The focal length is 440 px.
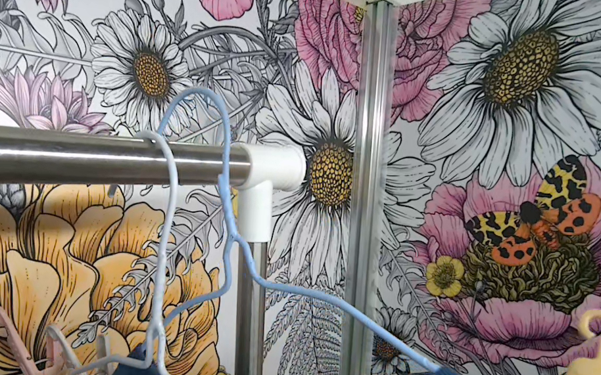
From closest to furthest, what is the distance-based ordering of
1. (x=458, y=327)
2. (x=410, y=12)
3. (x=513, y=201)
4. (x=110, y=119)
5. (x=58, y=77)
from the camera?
(x=58, y=77)
(x=110, y=119)
(x=513, y=201)
(x=458, y=327)
(x=410, y=12)

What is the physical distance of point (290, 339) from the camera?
0.662 meters

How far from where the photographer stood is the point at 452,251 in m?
0.683

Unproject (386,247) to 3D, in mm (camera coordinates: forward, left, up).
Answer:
(753, -140, -97)

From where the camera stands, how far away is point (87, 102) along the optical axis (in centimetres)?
41.9

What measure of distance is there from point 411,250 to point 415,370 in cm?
18.3

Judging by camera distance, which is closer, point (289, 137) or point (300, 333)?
point (289, 137)

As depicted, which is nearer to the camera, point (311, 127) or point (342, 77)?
point (311, 127)

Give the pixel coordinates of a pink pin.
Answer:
(27, 358)

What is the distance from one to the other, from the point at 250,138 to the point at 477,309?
0.399 metres

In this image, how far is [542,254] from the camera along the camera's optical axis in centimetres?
60.8

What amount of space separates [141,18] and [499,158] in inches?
19.29

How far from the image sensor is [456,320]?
2.218ft

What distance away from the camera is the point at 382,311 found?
755 mm

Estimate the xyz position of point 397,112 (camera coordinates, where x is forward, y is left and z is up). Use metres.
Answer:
(0.746, -0.150, 0.109)

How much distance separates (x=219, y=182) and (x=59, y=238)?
23.7 cm

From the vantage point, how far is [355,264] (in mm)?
761

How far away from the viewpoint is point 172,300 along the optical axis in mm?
495
